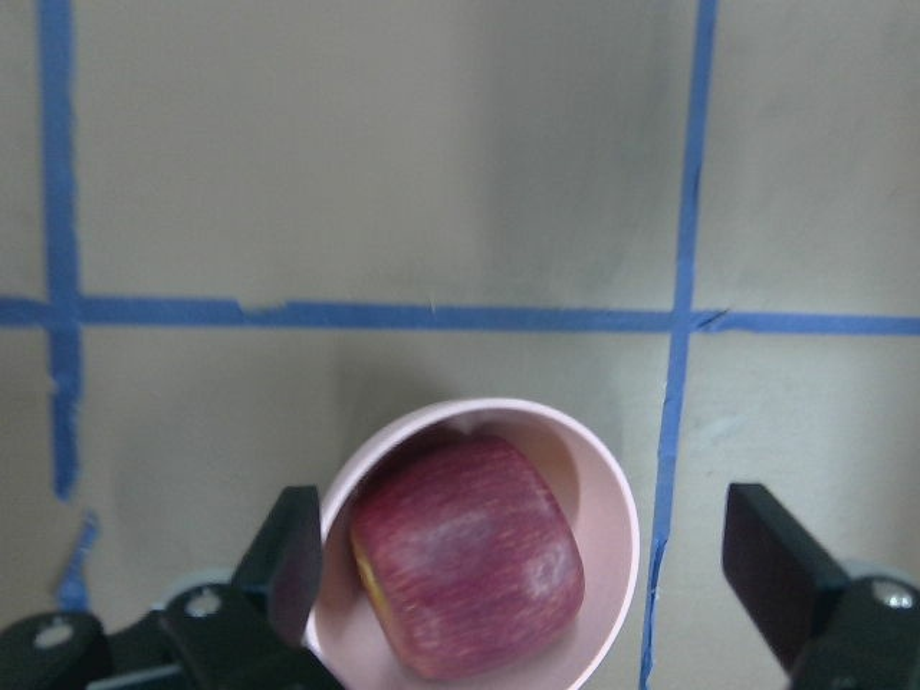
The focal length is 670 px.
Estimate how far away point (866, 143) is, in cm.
32.6
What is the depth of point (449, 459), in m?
0.233
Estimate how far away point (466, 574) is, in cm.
22.3
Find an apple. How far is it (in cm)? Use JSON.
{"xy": [470, 571], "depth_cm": 22.3}
